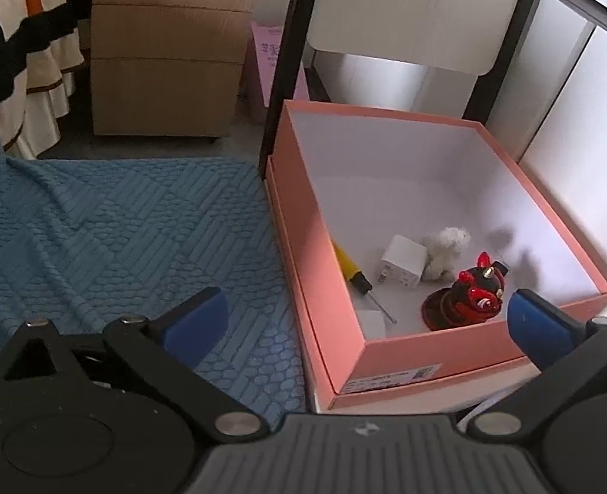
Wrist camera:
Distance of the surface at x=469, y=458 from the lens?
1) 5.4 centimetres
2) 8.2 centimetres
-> 1)
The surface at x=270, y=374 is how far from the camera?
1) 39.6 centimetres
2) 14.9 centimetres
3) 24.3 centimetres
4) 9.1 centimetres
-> 1)
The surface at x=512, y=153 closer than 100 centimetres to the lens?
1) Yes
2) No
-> 1)
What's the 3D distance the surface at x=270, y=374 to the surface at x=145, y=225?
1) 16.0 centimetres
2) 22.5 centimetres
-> 2)
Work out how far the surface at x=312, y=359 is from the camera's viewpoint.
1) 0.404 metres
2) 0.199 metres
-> 1)
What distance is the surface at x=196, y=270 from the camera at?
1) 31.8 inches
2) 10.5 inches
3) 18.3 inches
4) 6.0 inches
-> 3)
